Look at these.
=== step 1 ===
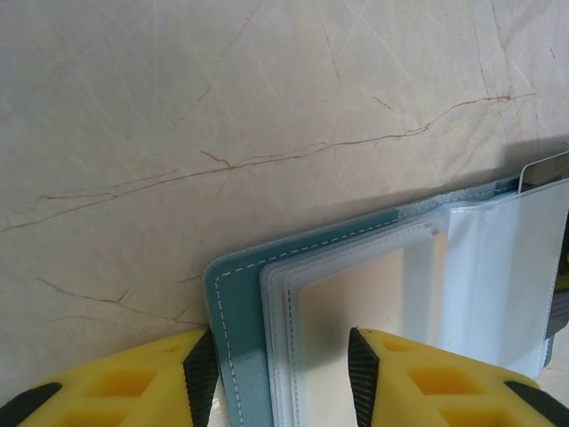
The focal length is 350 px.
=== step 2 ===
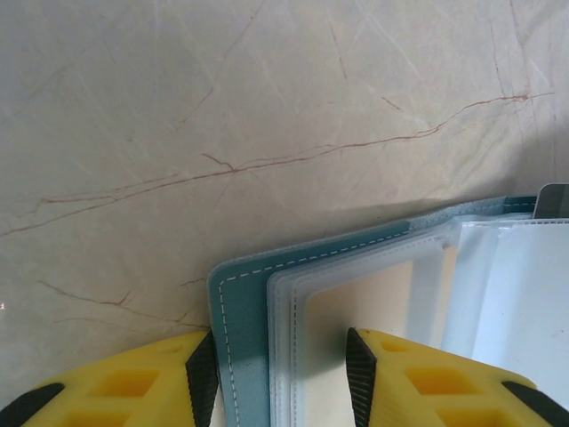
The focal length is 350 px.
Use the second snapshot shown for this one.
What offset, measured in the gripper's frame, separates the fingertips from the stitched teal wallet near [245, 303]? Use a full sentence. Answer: For the tool tip to get to the stitched teal wallet near [245, 303], move it 0.9 cm left, 1.7 cm up and 0.3 cm back.
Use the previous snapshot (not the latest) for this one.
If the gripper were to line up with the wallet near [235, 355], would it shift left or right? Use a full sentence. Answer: Compared with the jaws, the wallet near [235, 355] is off to the left.
